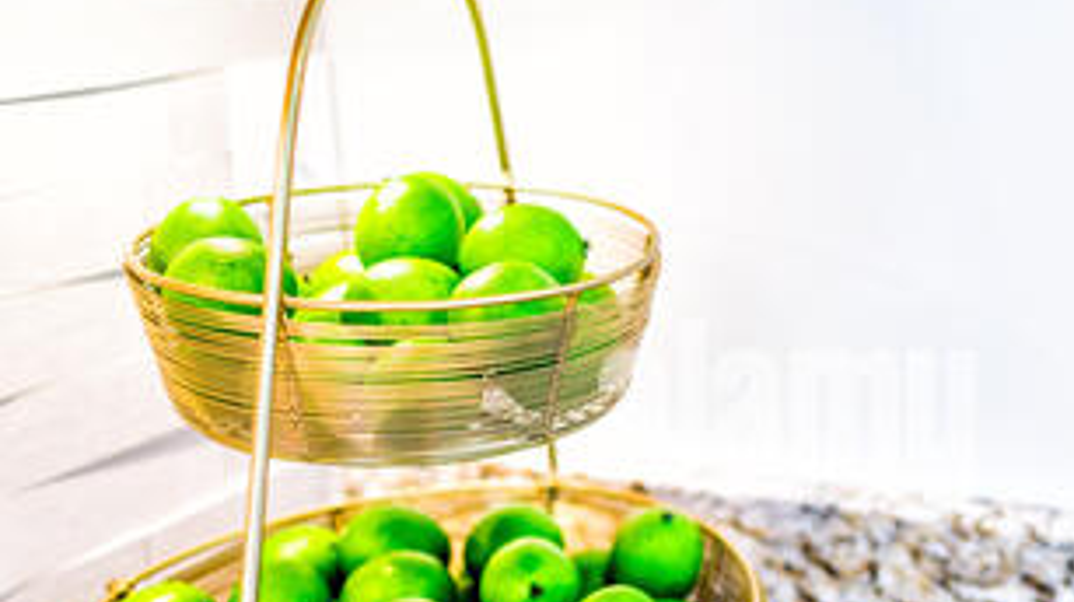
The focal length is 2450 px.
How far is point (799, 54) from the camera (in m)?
1.165
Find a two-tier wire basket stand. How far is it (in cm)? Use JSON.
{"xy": [414, 425], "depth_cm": 94.8}
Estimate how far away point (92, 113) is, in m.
1.111
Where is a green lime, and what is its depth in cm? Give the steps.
Pixel: (225, 271)
Edge pixels: (169, 267), (295, 281)
Size in the image = sqrt((295 - 169)^2 + (281 - 267)^2) = 127 px
Actual size: about 5.0 cm
Depth = focal length * actual size / size in the image = 2450 * 5.0 / 127 = 96.5 cm
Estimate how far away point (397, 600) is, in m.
1.063
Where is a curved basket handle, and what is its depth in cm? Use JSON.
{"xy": [271, 362], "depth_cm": 91.2}
